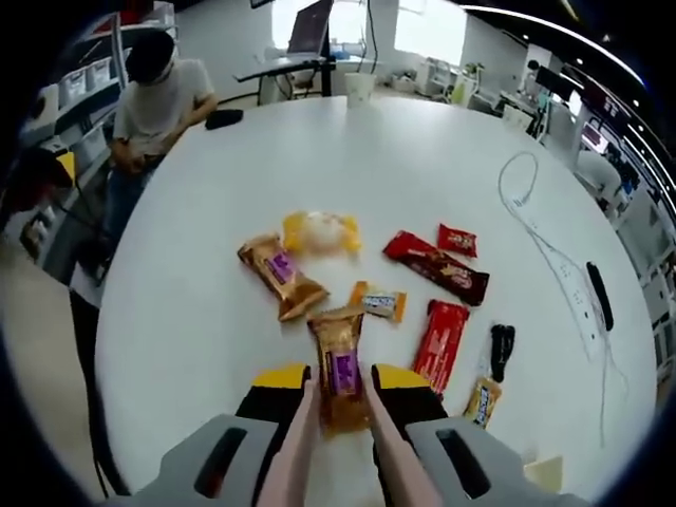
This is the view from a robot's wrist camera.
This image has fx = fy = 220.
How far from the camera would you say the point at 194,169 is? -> About 287 millimetres
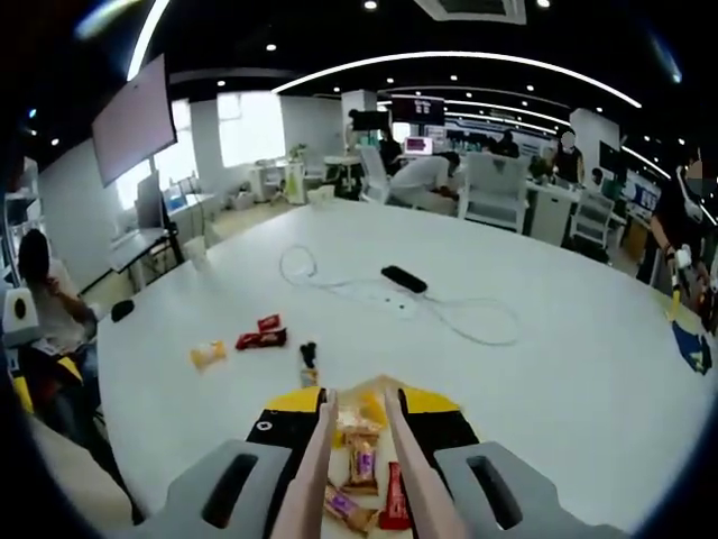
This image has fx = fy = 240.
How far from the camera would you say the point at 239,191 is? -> About 4404 millimetres
